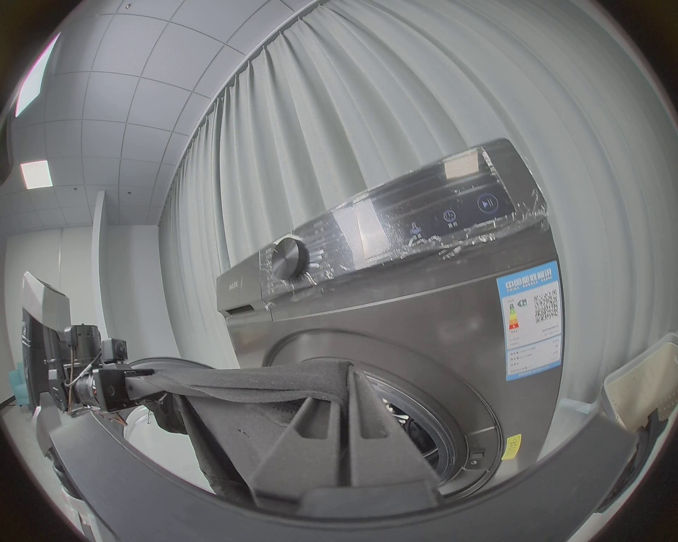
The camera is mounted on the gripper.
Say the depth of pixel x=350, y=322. 21.6 centimetres
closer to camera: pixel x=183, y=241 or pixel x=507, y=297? pixel x=507, y=297
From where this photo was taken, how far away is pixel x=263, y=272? 28.8 centimetres
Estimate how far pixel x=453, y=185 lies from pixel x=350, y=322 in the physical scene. 18.4 centimetres
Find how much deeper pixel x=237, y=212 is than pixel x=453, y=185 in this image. 89.3 centimetres
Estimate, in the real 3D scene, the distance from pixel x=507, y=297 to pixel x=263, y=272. 31.9 centimetres
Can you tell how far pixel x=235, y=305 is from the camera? 33.8 centimetres
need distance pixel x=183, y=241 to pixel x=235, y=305 219.7 centimetres
